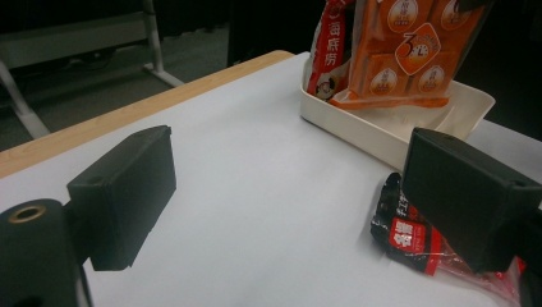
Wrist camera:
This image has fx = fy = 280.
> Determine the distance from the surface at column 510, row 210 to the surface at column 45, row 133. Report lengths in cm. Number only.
165.0
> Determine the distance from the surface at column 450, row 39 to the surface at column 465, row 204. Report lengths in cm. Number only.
33.5
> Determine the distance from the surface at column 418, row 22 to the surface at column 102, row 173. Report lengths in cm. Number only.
35.8
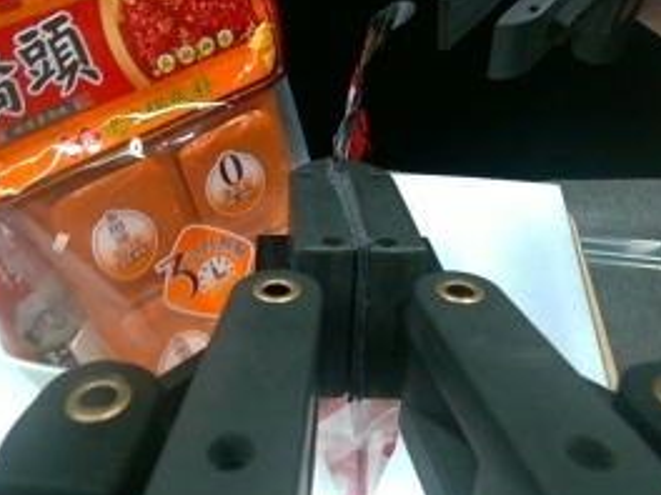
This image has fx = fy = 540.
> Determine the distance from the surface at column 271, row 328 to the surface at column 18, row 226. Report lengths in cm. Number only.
21.9
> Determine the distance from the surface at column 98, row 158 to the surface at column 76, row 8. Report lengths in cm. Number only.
6.7
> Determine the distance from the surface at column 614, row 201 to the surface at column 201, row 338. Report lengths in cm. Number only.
144.9
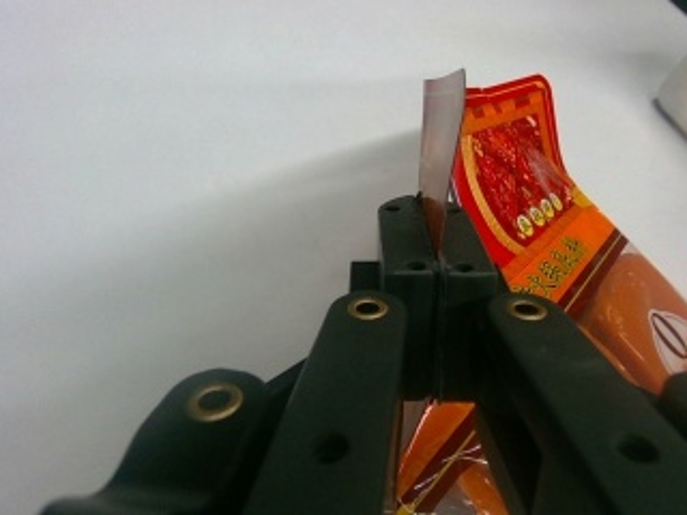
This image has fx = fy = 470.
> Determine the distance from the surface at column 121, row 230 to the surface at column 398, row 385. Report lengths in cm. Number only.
12.2
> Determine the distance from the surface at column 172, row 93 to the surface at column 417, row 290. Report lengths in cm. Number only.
15.1
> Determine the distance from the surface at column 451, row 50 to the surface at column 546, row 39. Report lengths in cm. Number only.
10.9
